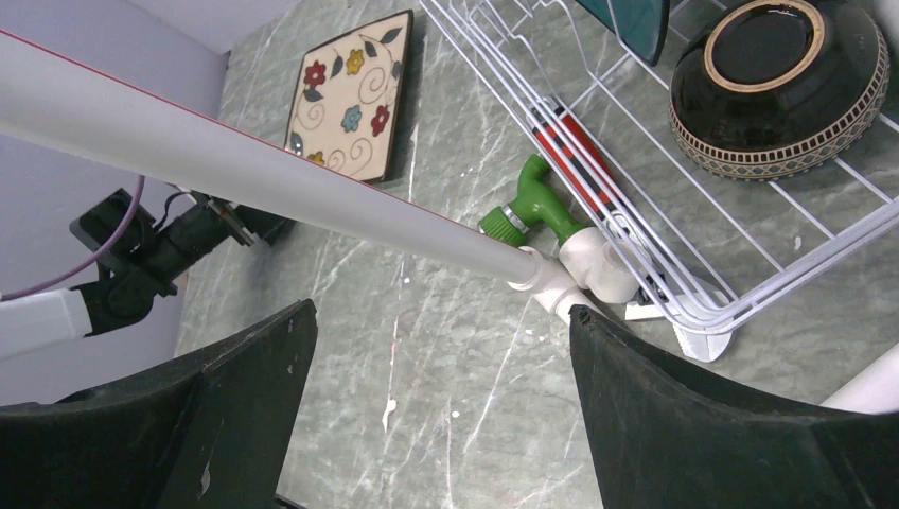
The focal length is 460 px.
Query: Suppose the frame gets spun around a half turn. Would the green tap at 534,207 then be to the right or left of the pipe at 76,111?
a: left b: right
Result: a: left
Query: From the middle of the image, which direction, right or left, should a sideways sweep go so that it reaches the border having never met the pipe at 76,111?
a: left b: right
Result: b: right
Query: Suppose you list the objects from nearest to farthest relative to the camera. Is the pipe at 76,111 listed later than the green tap at 534,207?
a: no b: yes
Result: a: no
